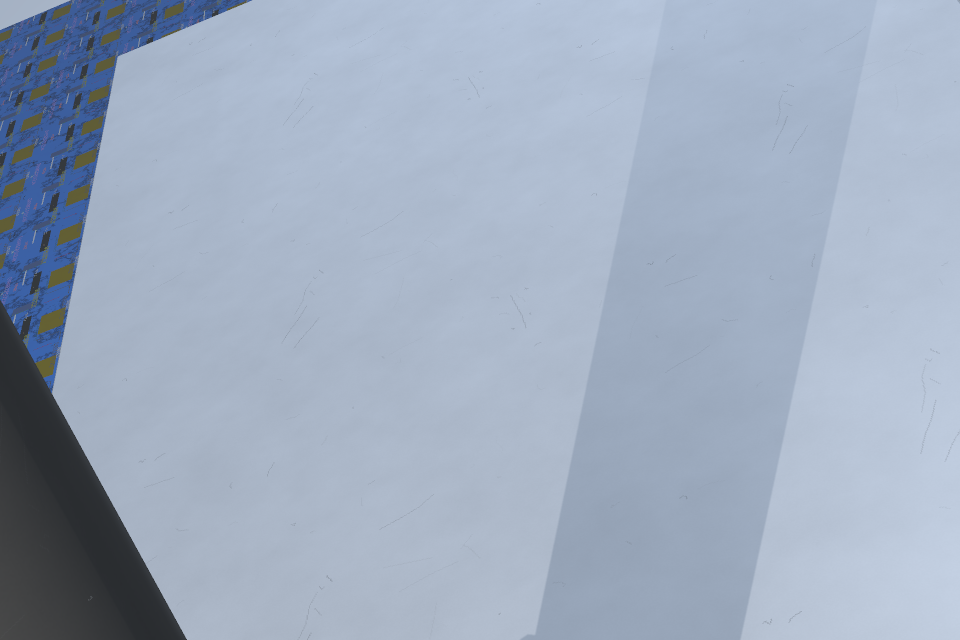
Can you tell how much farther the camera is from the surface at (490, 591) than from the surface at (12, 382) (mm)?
496 millimeters
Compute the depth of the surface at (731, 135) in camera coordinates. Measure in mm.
1176 millimeters
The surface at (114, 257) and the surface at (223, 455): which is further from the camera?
the surface at (114, 257)
